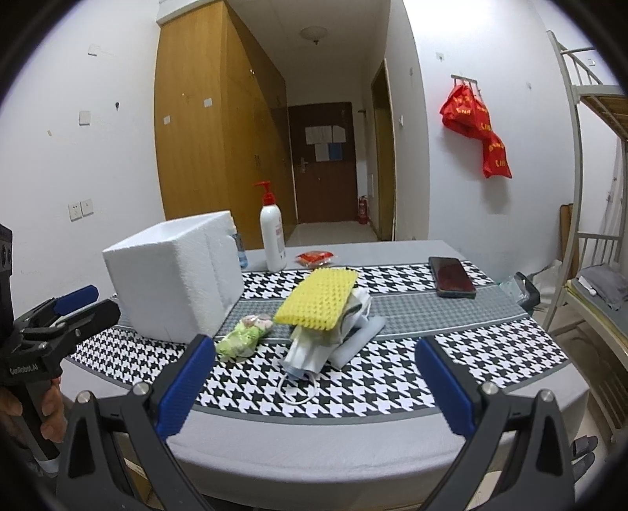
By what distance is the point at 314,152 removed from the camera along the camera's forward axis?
362.5 cm

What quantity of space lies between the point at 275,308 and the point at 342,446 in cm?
26.4

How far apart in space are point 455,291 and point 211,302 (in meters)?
0.404

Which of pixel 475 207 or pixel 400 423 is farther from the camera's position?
pixel 475 207

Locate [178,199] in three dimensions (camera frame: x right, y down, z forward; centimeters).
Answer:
(-99.7, -50.2, 150.9)

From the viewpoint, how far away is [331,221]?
13.432 ft

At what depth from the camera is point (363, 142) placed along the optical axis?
3489mm

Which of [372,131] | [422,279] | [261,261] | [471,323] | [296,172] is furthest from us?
[296,172]

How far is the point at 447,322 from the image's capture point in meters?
0.319

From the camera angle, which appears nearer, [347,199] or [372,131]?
[372,131]

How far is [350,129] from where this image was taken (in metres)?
3.416

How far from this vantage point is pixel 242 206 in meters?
1.742

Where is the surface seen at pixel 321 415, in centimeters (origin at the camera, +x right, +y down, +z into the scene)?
(0.7, 14.8, 21.0)

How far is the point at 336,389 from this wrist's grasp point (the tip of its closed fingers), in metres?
0.148

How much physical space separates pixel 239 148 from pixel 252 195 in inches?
17.75

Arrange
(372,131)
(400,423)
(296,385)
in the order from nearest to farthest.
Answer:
(400,423) → (296,385) → (372,131)

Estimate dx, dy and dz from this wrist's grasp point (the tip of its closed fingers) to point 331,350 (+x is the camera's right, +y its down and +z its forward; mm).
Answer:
(19, 60, 142)

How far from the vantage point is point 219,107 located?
1232mm

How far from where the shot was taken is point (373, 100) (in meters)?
2.312

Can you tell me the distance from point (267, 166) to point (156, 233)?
7.210 feet

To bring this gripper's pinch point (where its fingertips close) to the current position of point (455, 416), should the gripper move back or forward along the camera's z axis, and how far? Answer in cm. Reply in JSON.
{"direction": "back", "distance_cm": 6.7}

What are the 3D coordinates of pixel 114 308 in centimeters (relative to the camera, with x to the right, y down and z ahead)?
(-13.9, 2.8, 12.2)

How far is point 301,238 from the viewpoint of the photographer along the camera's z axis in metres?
3.387

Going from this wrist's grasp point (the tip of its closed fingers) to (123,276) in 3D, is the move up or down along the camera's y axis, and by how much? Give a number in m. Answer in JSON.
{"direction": "up", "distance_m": 0.023}

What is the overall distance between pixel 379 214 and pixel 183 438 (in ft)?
9.912

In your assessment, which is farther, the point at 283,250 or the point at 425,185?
the point at 425,185

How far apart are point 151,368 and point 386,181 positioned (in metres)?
2.905
